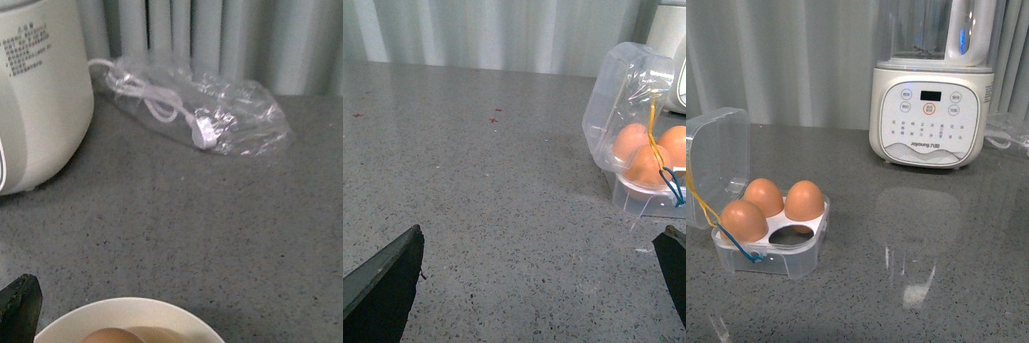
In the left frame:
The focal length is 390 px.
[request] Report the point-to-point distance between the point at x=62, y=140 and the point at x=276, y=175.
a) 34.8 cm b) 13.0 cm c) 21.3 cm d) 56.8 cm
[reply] c
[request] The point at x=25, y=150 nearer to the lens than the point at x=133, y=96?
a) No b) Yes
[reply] b
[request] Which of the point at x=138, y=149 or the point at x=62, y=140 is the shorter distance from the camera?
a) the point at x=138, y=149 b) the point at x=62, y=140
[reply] b
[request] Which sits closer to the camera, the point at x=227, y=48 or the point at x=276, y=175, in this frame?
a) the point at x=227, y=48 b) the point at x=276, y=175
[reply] b
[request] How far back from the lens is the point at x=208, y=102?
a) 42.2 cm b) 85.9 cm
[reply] a
